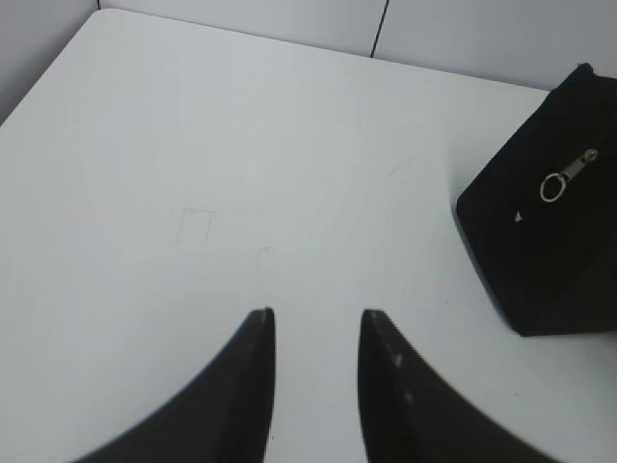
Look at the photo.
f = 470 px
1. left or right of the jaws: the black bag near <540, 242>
right
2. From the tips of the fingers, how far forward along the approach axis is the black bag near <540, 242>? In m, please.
0.221
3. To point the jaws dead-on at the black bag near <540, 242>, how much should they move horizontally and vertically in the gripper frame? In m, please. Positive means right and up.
0.165, -0.067
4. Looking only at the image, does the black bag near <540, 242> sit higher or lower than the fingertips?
higher
